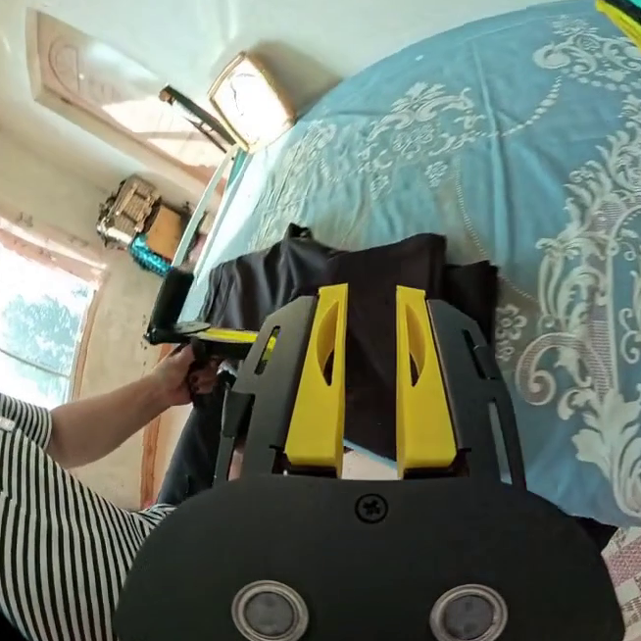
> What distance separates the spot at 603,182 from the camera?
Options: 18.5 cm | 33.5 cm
18.5 cm
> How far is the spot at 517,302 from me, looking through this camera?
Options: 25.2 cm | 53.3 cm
25.2 cm
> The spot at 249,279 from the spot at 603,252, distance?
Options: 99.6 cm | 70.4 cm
70.4 cm
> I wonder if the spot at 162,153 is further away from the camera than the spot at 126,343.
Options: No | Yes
No
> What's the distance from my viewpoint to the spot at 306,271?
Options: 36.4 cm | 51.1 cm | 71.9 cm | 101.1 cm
51.1 cm
